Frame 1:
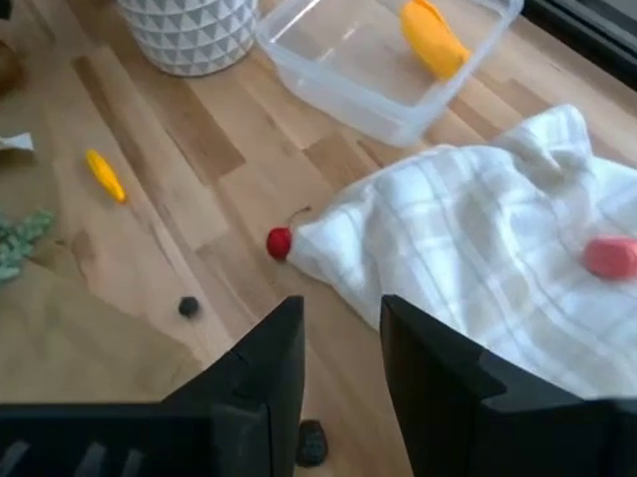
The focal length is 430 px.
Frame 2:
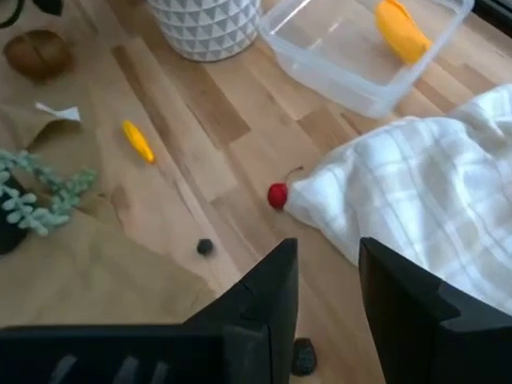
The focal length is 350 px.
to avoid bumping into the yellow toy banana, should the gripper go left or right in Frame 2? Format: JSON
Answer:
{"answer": "left"}
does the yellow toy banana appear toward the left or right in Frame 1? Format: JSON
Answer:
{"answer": "right"}
